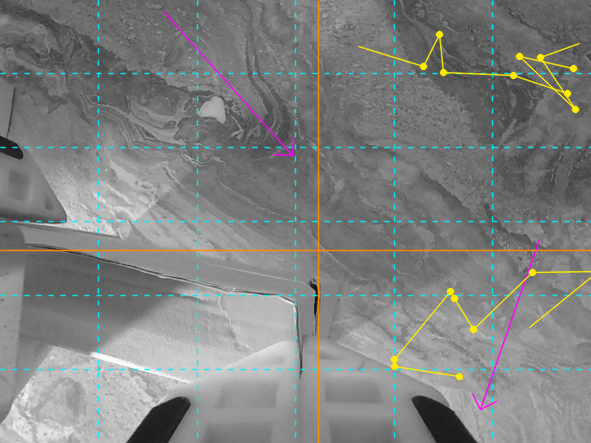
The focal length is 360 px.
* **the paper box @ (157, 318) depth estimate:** 11.3 centimetres.
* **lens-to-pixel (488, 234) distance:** 21.0 centimetres.
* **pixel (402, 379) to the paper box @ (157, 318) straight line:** 7.8 centimetres.
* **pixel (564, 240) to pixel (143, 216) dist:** 26.2 centimetres.
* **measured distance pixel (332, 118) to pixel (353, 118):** 1.3 centimetres.
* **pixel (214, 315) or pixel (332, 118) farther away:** Pixel (332, 118).
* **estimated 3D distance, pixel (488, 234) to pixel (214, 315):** 17.1 centimetres.
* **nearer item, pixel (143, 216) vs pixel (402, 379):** Pixel (402, 379).
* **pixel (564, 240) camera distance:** 20.3 centimetres.
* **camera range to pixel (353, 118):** 23.6 centimetres.
